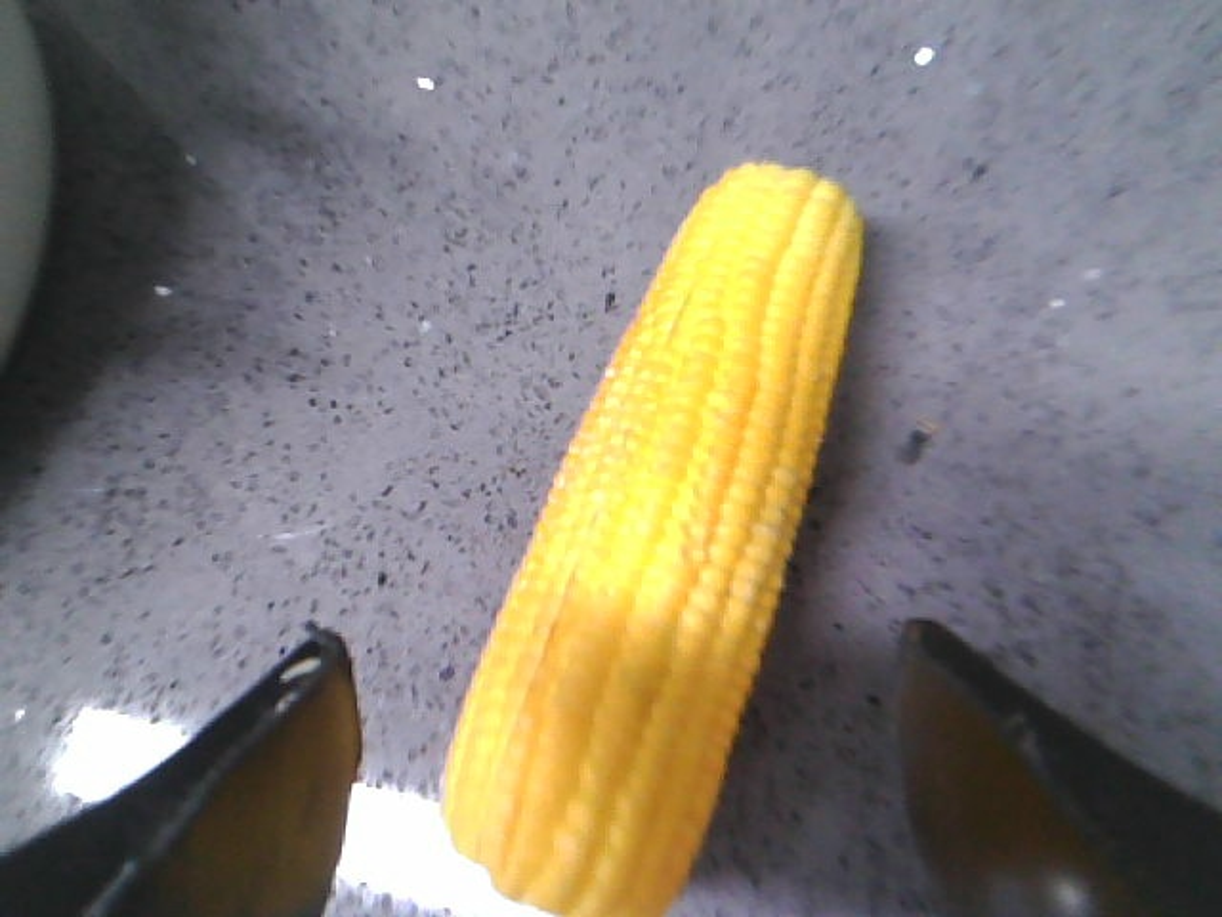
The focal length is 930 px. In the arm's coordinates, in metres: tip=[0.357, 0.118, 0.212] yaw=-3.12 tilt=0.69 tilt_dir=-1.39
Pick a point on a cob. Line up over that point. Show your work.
Cob: pixel (669, 554)
Spot straight below the gripper: (660, 708)
Gap right in the image ≈ 0.004 m
Gap up in the image ≈ 0.027 m
Image right, in the arm's axes = (cos(yaw), sin(yaw)) = (cos(-3.12), sin(-3.12)) = (-1.000, -0.022)
Image up, in the arm's axes = (-sin(yaw), cos(yaw)) = (0.022, -1.000)
Move = gap right × image right + gap up × image up = 0.004 × (-1.000, -0.022) + 0.027 × (0.022, -1.000) = (-0.003, -0.027) m
Target = tip + move = (0.357, 0.118) + (-0.003, -0.027) = (0.354, 0.091) m
Length of the move = √((-0.003)² + (-0.027)²) = 0.027 m
Lined up already (within 0.02 m)? 0.027 ≥ 0.02, so no
